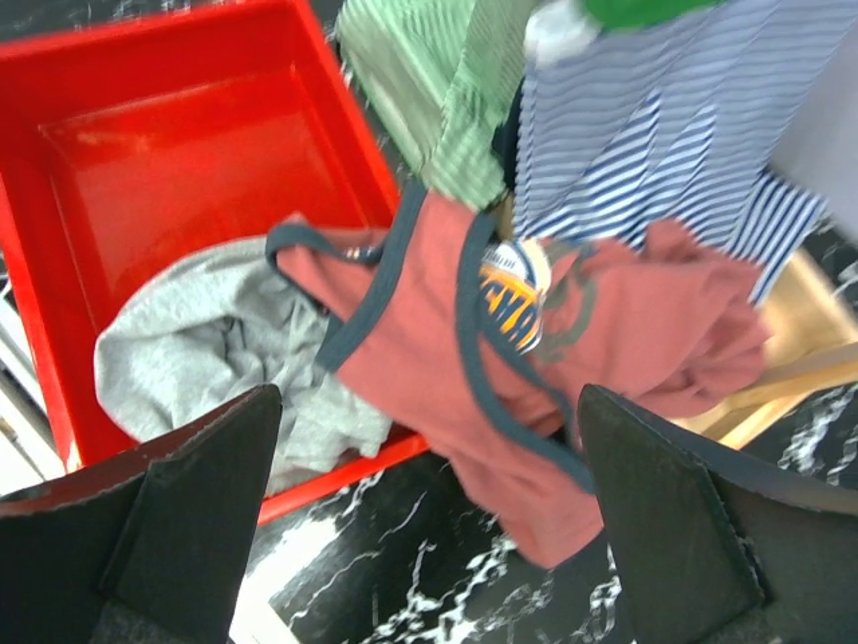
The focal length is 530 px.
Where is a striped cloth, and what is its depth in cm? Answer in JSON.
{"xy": [660, 124], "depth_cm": 36.3}
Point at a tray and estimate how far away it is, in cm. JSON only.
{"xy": [165, 137], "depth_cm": 50.4}
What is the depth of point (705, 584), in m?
0.08
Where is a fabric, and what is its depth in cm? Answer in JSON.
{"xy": [216, 328], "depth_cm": 41.8}
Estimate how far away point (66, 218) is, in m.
0.46
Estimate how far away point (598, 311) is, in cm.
38.2
